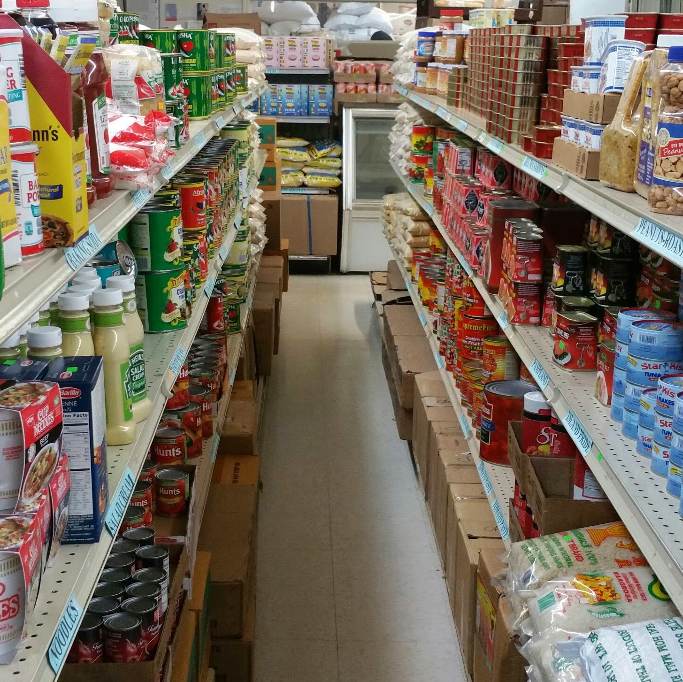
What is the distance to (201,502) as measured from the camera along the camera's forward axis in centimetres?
261

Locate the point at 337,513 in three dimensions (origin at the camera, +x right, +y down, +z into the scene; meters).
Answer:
(-0.02, 0.73, 3.64)

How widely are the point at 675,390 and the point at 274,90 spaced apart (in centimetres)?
653

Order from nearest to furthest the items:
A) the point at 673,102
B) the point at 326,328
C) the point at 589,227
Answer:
the point at 673,102 → the point at 589,227 → the point at 326,328

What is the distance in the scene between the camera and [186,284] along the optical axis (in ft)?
7.84

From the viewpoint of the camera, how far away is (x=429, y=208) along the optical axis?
4301mm

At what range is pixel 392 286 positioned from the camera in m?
5.58

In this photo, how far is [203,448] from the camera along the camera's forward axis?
2.88 m

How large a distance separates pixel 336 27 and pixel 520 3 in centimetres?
510

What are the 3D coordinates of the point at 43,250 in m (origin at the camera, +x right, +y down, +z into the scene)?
(-0.39, -0.12, 1.14)

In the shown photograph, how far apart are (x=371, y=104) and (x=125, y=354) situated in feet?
20.5

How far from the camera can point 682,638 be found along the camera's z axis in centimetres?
131

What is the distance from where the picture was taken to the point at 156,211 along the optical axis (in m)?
2.20

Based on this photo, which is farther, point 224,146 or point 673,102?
point 224,146

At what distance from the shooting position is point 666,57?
1418 mm

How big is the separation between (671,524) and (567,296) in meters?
0.91

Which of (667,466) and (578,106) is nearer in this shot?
(667,466)

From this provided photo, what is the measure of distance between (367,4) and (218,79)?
223 inches

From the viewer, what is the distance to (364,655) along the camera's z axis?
2.73 m

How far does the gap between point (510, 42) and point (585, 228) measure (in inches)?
24.7

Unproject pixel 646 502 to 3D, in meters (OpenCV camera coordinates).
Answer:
(0.49, 0.26, 1.39)

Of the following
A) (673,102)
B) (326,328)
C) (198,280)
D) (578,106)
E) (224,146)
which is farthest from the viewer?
(326,328)

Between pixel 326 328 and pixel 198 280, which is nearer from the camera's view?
pixel 198 280
